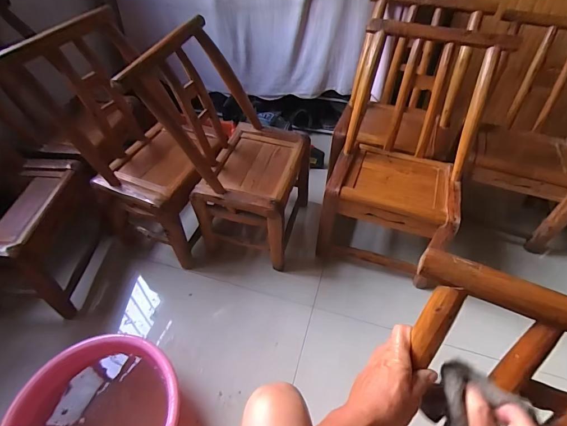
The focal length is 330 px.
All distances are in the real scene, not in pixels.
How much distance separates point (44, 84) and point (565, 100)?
5.504ft

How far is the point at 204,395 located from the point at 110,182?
65.8 cm

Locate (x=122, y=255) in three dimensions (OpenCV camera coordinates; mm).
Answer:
(-569, 151, 1172)

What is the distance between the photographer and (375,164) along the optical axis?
1030 mm

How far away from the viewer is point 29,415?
0.733 metres

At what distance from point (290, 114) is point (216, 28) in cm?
49.0

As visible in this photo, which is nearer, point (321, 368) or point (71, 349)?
point (71, 349)

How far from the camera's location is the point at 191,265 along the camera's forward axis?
112.0cm

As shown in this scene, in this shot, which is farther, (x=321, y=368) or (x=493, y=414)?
(x=321, y=368)

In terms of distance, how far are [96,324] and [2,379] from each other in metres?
0.264

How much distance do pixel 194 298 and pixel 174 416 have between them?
0.385m

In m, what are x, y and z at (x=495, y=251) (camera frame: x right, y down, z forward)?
(0.676, 0.121, 1.059)

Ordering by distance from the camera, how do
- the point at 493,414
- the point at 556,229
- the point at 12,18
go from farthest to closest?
1. the point at 12,18
2. the point at 556,229
3. the point at 493,414

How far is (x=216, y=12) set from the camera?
1.312 meters

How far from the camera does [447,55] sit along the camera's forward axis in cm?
88.3

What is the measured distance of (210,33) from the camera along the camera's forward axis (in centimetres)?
134.7

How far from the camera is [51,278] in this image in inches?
36.22

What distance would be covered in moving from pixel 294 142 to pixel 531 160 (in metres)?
0.727

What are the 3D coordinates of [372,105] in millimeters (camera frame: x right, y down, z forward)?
(344, -416, 1285)

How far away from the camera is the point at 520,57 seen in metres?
1.151

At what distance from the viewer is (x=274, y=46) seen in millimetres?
1351

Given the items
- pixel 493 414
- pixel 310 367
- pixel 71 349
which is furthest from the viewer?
pixel 310 367

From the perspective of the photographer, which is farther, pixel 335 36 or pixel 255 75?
pixel 255 75
